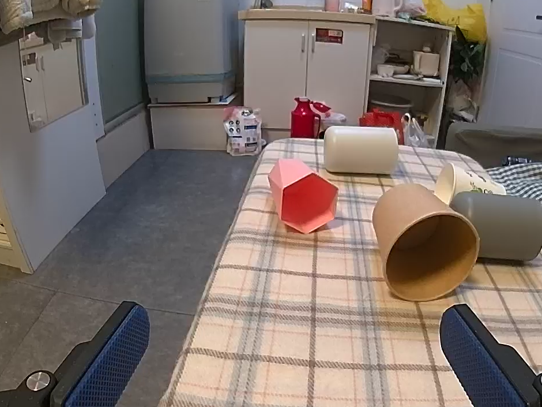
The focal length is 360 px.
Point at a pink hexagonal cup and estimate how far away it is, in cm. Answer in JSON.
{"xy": [305, 198], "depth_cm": 37.7}
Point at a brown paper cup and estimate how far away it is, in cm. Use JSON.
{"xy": [429, 248], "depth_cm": 34.7}
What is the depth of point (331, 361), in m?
0.241
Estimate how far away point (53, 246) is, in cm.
112.2
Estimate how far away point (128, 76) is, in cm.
169.1
